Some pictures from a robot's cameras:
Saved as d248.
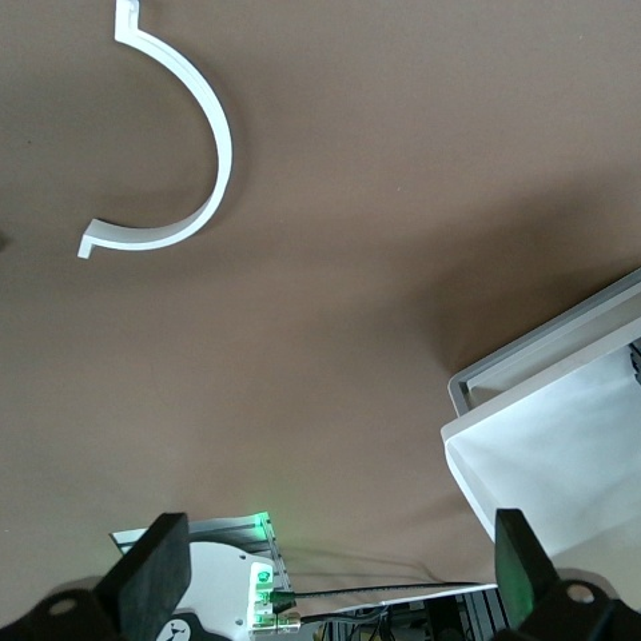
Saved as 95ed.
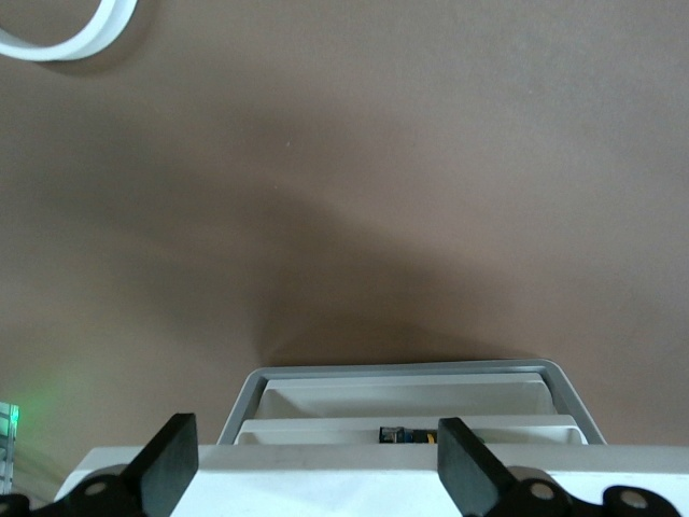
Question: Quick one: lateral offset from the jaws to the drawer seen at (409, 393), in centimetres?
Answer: right: 6.4

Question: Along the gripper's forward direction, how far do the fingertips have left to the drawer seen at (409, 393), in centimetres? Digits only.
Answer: 19.3

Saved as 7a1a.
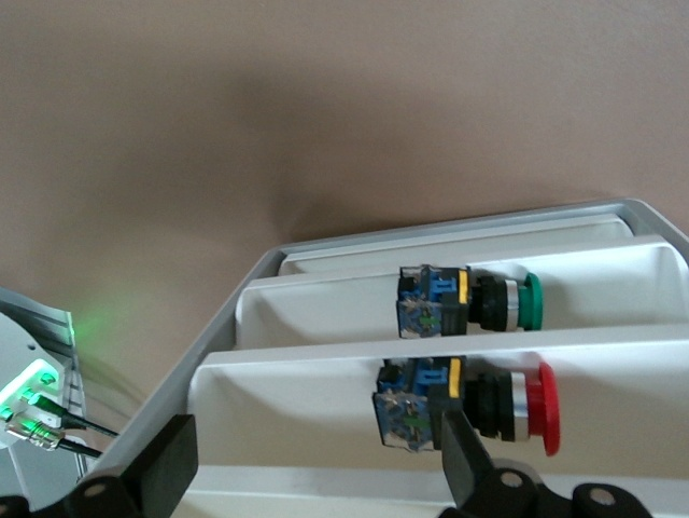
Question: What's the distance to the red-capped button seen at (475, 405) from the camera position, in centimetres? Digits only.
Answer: 17.5

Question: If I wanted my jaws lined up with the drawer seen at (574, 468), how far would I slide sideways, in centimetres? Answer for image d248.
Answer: right: 14.2

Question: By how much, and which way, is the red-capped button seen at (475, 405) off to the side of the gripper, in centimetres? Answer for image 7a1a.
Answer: right: 6.4

